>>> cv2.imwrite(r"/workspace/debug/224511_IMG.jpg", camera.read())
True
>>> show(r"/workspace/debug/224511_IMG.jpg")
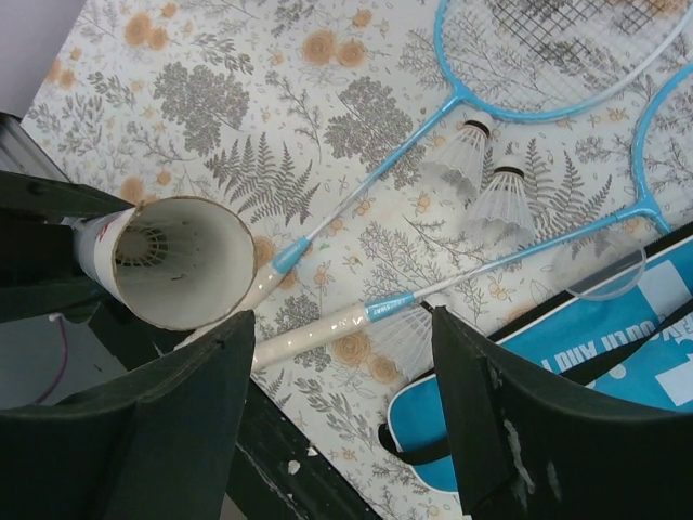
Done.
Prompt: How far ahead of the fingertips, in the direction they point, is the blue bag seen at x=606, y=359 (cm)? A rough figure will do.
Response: 8 centimeters

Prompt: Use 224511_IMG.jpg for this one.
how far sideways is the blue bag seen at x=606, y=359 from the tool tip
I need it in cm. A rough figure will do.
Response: 21 centimeters right

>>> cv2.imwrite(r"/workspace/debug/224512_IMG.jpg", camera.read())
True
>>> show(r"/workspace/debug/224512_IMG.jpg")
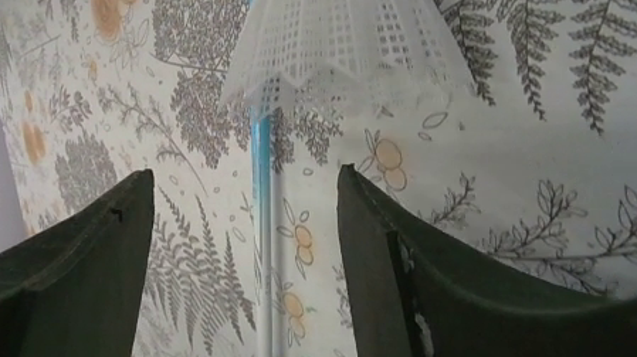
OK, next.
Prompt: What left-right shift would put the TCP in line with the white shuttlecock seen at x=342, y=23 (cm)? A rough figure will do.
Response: 2 centimeters right

